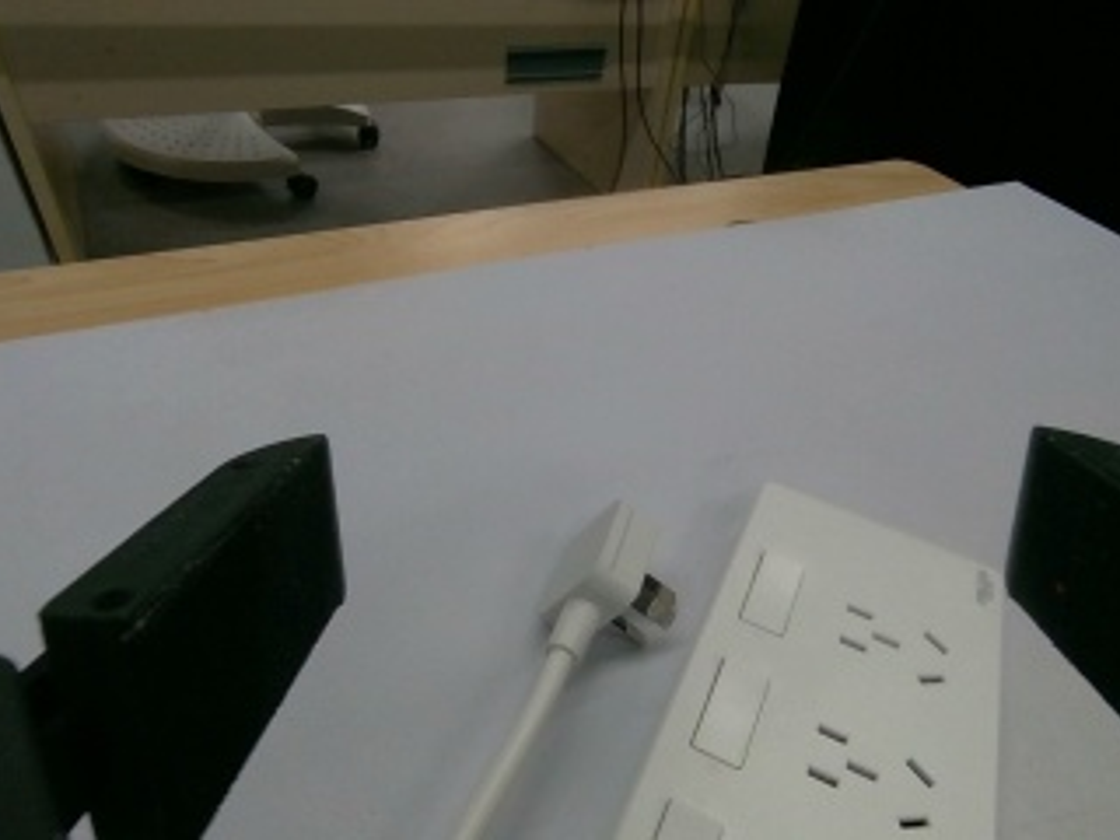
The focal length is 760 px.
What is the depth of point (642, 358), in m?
0.359
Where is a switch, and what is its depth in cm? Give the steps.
Location: (736, 698)
Opposite edges: (715, 757), (745, 667)
Apparent span = √((745 − 715)² + (757 − 667)²) = 95 px
True span ≈ 2.6 cm
Distance = focal length × true span / apparent span = 760 × 2.6 / 95 = 20.8 cm
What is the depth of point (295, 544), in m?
0.085
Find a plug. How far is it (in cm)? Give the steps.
Location: (603, 579)
Opposite edges: (605, 625), (630, 508)
Apparent span = √((630 − 605)² + (625 − 508)²) = 120 px
True span ≈ 3.6 cm
Distance = focal length × true span / apparent span = 760 × 3.6 / 120 = 22.8 cm
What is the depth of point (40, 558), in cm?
23.7
